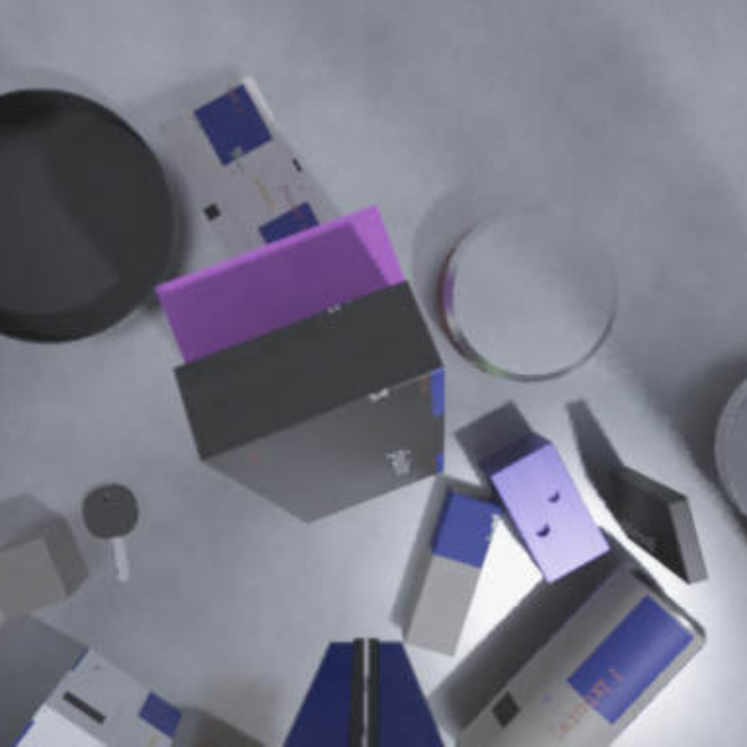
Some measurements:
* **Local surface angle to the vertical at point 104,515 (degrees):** 90°
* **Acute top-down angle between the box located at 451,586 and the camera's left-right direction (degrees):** 72°
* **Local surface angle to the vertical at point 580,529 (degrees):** 90°
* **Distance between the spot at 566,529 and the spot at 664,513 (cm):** 4.9 centimeters
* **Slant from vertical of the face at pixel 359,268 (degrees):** 90°
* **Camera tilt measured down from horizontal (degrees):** 85°
